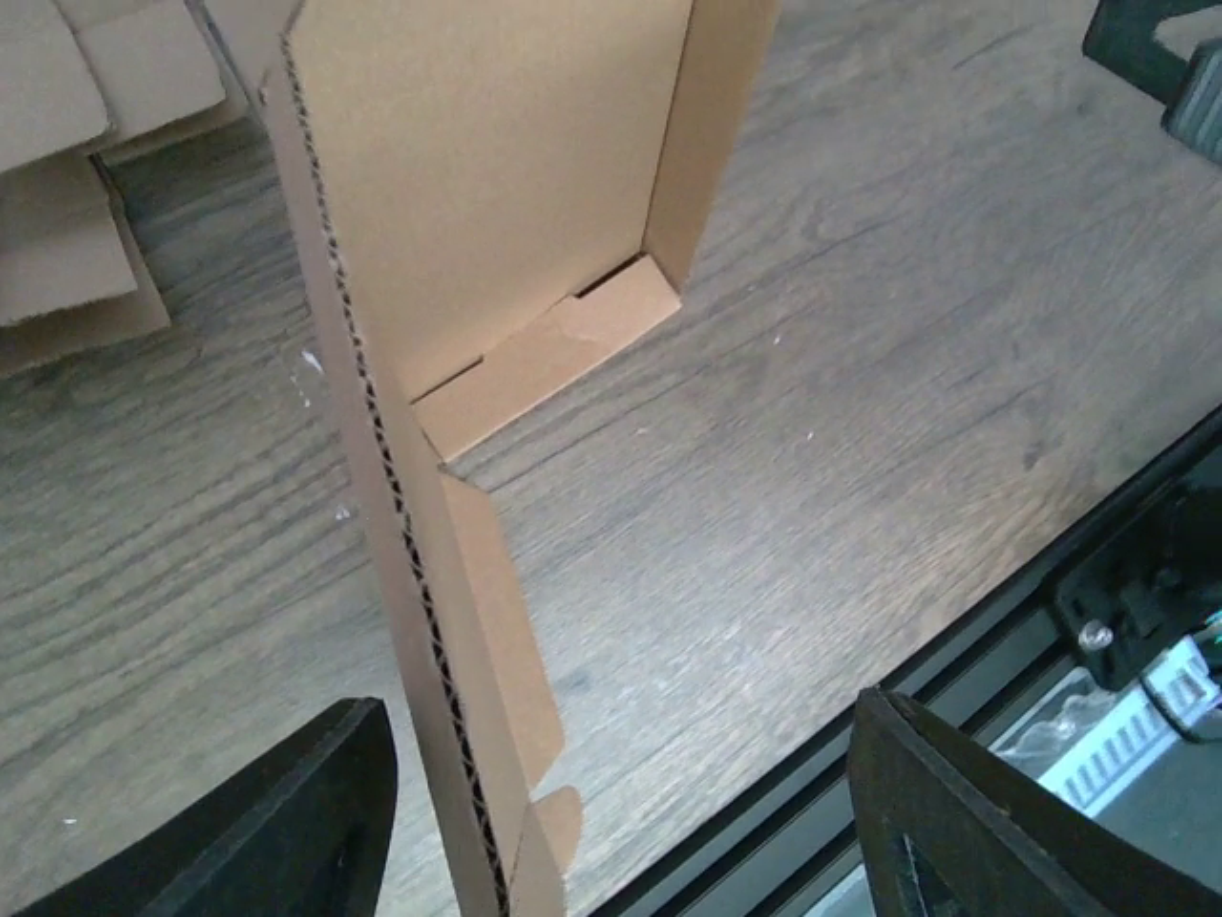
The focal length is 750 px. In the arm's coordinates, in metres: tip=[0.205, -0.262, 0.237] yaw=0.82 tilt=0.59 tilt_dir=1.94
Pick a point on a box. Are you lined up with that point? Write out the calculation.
Box: at (503, 167)
Going straight down, the gripper lands at: (470, 598)
Error right in the picture ≈ -0.003 m
Error up in the picture ≈ 0.132 m
Picture right, in the arm's axes = (cos(yaw), sin(yaw)) = (cos(0.82), sin(0.82)) = (0.682, 0.731)
Picture up, in the arm's axes = (-sin(yaw), cos(yaw)) = (-0.731, 0.682)
Move = error right × picture right + error up × picture up = -0.003 × (0.682, 0.731) + 0.132 × (-0.731, 0.682) = (-0.099, 0.088) m
Target = tip + move = (0.205, -0.262) + (-0.099, 0.088) = (0.106, -0.174) m
Length of the move = √((-0.099)² + 0.088²) = 0.132 m
Lined up (within 0.02 m)? 0.132 ≥ 0.02, so no
